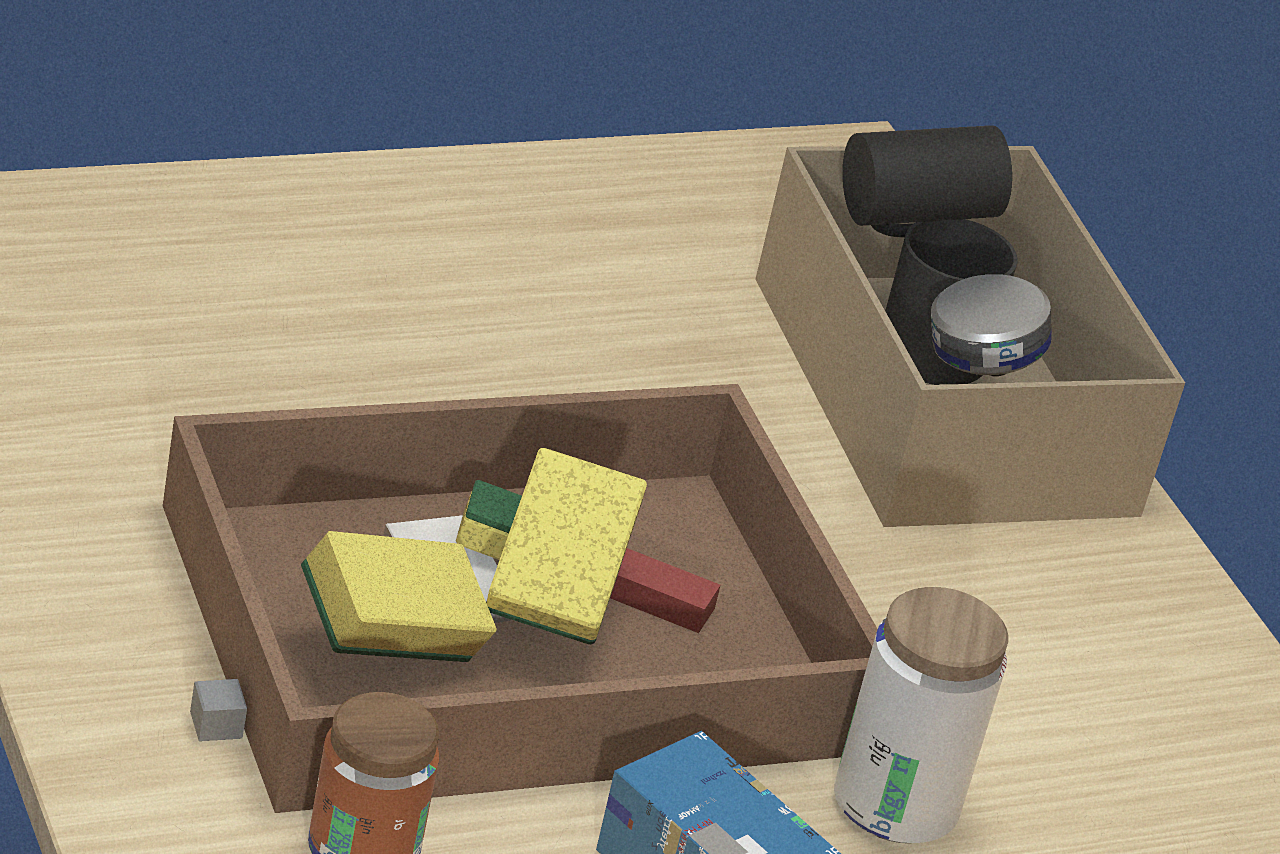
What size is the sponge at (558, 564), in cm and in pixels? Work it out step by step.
Actual size ≈ 11.6 cm
Opposite edges: (538, 627), (592, 464)
Size in the image = √((592 - 538)² + (627 - 464)²) = 172 px
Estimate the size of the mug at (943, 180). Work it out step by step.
Actual size ≈ 12.2 cm
Opposite edges: (843, 186), (1011, 177)
Size in the image = √((1011 - 843)² + (186 - 177)²) = 168 px
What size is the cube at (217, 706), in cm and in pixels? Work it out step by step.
Actual size ≈ 3.6 cm
Opposite edges: (216, 680), (220, 739)
Size in the image = √((220 - 216)² + (739 - 680)²) = 59 px
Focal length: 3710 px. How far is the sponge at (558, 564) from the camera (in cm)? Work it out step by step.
Distance = focal length · actual size / size in the image = 3710 · 11.6 / 172 = 250.2 cm
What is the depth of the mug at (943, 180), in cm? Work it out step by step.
Distance = focal length · actual size / size in the image = 3710 · 12.2 / 168 = 269.4 cm
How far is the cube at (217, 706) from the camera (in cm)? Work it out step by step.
Distance = focal length · actual size / size in the image = 3710 · 3.6 / 59 = 226.4 cm
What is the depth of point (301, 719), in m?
2.21
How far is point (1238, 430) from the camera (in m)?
4.46
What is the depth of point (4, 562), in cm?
239.0
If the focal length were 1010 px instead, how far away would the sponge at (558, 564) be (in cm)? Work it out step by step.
Distance = focal length · actual size / size in the image = 1010 · 11.6 / 172 = 68.1 cm
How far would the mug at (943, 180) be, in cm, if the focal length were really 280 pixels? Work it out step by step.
Distance = focal length · actual size / size in the image = 280 · 12.2 / 168 = 20.3 cm
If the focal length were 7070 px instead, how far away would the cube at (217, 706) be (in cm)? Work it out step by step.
Distance = focal length · actual size / size in the image = 7070 · 3.6 / 59 = 431.4 cm
